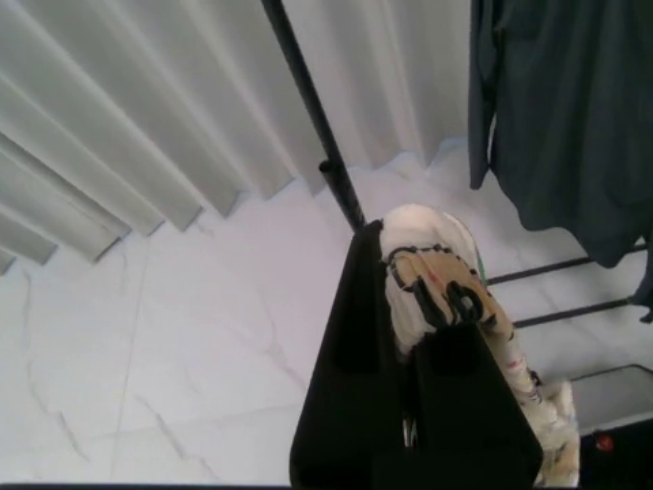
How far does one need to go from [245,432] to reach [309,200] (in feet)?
2.61

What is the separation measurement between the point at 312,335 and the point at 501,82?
0.89m

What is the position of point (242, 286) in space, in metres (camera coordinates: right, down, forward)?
(-0.280, 0.141, 1.516)

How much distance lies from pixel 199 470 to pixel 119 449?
0.946 ft

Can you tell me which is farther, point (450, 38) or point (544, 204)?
point (450, 38)

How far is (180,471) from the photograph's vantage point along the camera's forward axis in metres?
1.26

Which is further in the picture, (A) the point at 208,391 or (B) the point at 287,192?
(B) the point at 287,192

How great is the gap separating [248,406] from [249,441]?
9.8 centimetres

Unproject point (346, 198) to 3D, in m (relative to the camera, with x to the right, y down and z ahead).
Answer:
(0.034, -0.077, 0.728)

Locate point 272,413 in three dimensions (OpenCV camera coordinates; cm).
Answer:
(-15.1, 47.9, 126.5)

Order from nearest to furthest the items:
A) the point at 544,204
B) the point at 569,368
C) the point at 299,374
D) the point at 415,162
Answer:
the point at 544,204, the point at 569,368, the point at 299,374, the point at 415,162

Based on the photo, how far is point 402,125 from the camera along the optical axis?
1.47 metres

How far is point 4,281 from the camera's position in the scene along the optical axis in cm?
187.1

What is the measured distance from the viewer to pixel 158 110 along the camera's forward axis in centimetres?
130.7

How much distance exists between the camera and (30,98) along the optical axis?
46.60 inches

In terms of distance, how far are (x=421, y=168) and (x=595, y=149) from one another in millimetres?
901

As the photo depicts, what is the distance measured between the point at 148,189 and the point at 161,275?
0.32m

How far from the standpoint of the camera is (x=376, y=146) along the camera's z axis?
4.949ft

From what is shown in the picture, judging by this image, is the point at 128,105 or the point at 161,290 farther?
the point at 161,290

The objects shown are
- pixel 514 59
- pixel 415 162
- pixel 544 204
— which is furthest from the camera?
pixel 415 162

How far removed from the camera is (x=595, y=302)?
3.731 ft

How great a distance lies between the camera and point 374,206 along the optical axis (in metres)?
1.51

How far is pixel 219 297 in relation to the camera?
1522 millimetres
